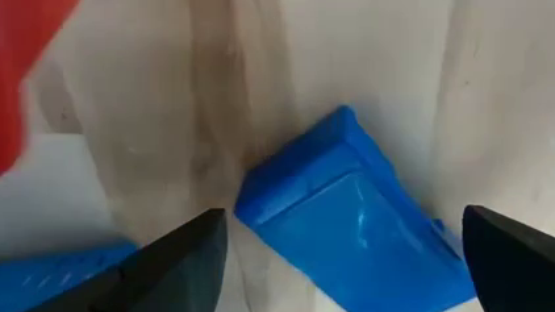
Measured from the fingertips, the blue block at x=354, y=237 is 0.4 centimetres away.
